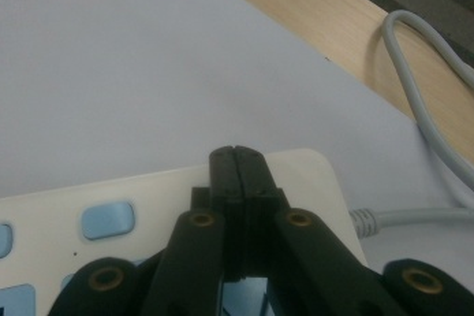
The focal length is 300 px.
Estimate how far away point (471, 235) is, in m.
0.153
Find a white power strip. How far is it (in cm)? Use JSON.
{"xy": [51, 251], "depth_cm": 10.2}
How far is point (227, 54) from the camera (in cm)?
18.0
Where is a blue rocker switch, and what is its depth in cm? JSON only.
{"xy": [108, 219], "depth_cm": 10.6}
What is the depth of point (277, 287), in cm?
7.1
